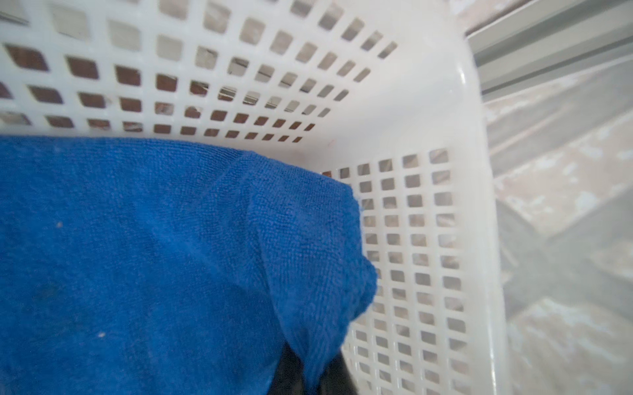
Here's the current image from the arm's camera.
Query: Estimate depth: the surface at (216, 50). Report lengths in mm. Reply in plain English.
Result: From where the picture was taken, the surface at (216, 50) is about 66 millimeters away.
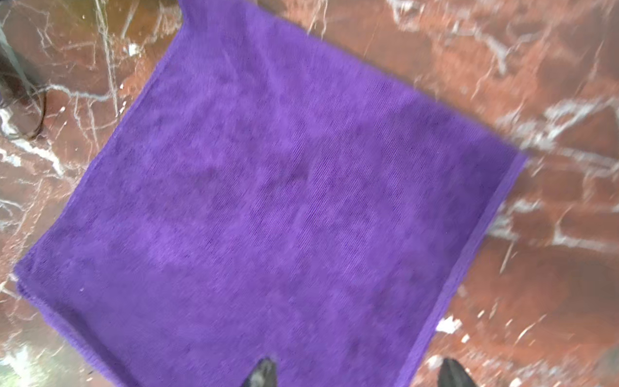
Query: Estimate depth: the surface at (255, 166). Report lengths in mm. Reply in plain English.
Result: From where the picture was taken, the surface at (255, 166) is about 262 millimeters away.
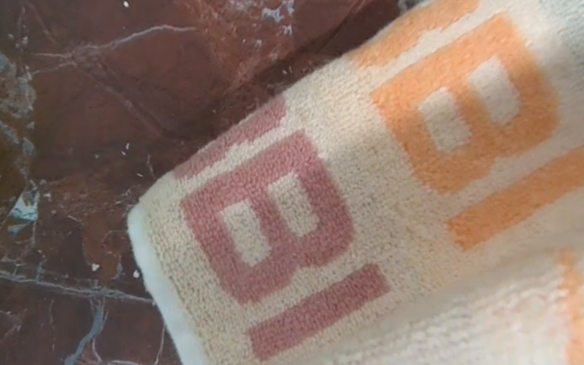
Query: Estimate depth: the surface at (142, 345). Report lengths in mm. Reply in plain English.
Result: From where the picture was taken, the surface at (142, 345) is about 169 millimeters away.
